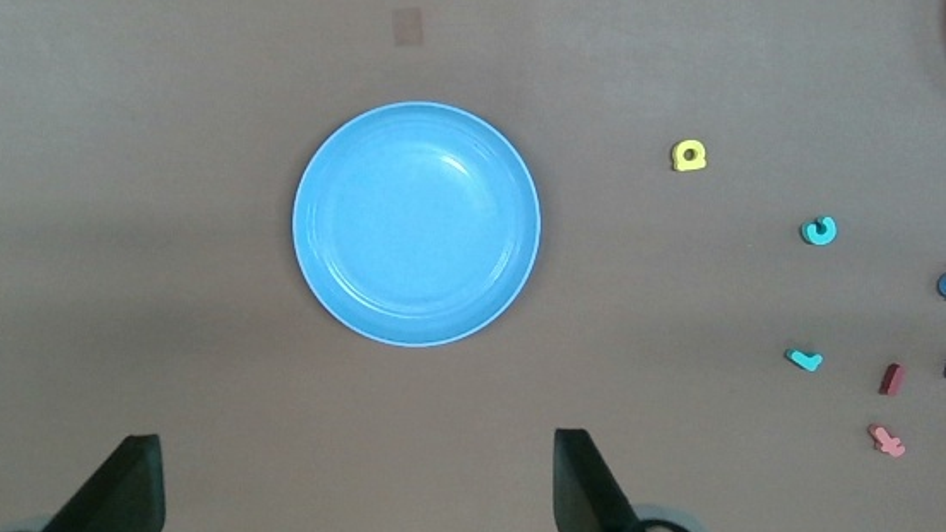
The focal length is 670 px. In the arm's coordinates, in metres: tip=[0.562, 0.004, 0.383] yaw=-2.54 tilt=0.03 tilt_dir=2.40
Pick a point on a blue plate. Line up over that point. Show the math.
Blue plate: at (418, 223)
Where the gripper would land: (388, 217)
Offset right in the image ≈ 0.025 m
Offset up in the image ≈ -0.005 m
Image right, in the arm's axes = (cos(yaw), sin(yaw)) = (cos(-2.54), sin(-2.54)) = (-0.824, -0.566)
Image up, in the arm's axes = (-sin(yaw), cos(yaw)) = (0.566, -0.824)
Move = offset right × image right + offset up × image up = 0.025 × (-0.824, -0.566) + (-0.005) × (0.566, -0.824) = (-0.023, -0.010) m
New position = tip + move = (0.562, 0.004) + (-0.023, -0.010) = (0.539, -0.006) m
Length of the move = √((-0.023)² + (-0.010)²) = 0.025 m
Lined up before moving (within 0.02 m)? 0.025 ≥ 0.02, so no
